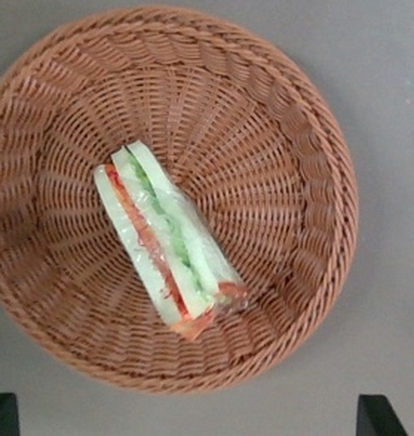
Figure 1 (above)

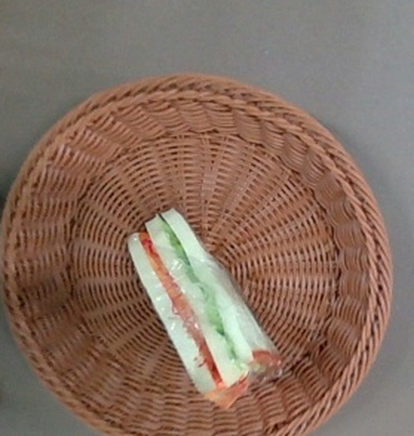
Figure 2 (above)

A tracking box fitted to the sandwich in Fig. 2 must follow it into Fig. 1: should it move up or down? Up
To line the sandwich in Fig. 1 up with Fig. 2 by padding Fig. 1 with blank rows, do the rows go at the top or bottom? Top
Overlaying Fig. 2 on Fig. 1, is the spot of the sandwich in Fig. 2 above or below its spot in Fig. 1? Below
